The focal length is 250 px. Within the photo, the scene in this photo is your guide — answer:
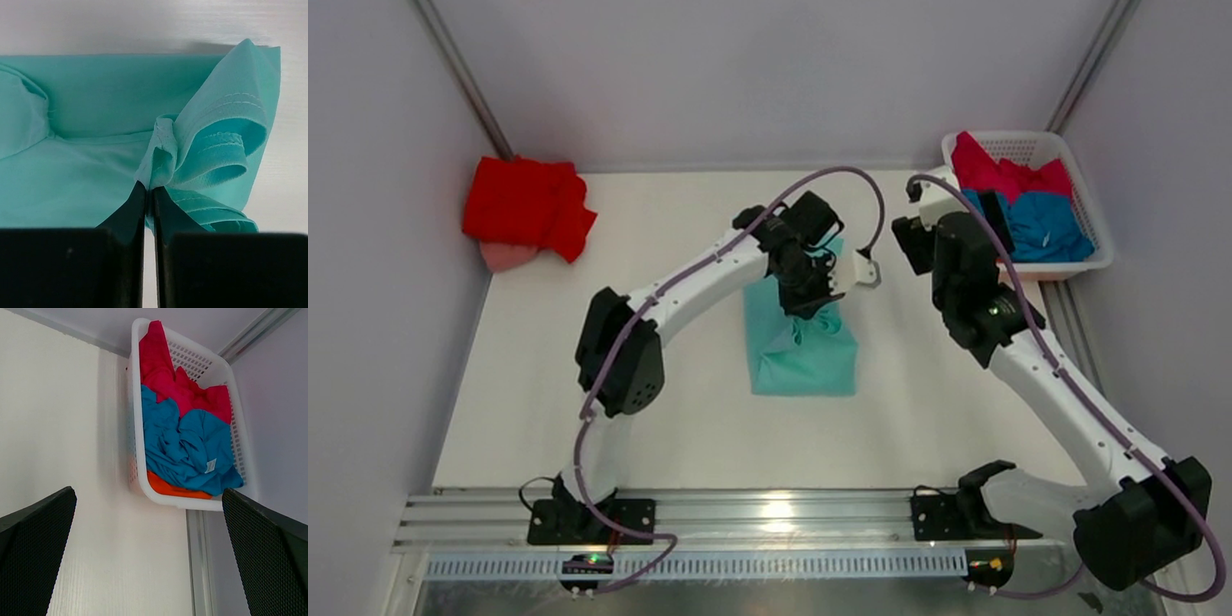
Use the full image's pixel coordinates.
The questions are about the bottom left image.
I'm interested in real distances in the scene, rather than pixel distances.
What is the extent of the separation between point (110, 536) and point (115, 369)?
332 mm

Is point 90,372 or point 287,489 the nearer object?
point 287,489

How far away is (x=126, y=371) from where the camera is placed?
0.53m

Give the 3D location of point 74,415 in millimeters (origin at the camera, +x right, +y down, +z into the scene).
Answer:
(-139, -81, 436)

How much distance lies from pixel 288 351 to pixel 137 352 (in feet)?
0.95

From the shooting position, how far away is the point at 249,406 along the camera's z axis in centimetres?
53.2

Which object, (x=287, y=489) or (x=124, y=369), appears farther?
(x=124, y=369)

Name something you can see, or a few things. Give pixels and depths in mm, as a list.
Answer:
- blue t-shirt [186,448]: 448 mm
- basket [136,378]: 399 mm

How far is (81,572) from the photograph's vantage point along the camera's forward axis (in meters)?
0.36

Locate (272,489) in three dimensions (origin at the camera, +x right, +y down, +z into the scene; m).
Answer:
(0.217, 0.050, 0.461)

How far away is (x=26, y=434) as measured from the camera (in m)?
0.38

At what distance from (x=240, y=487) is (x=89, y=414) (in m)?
0.32

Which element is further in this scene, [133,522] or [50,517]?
[133,522]

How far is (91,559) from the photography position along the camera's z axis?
0.37 meters

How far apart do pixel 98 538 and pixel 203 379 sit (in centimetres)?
42.8

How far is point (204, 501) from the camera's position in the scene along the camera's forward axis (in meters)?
0.39

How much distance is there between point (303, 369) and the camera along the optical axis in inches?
17.39

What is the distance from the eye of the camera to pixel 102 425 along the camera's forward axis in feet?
1.51
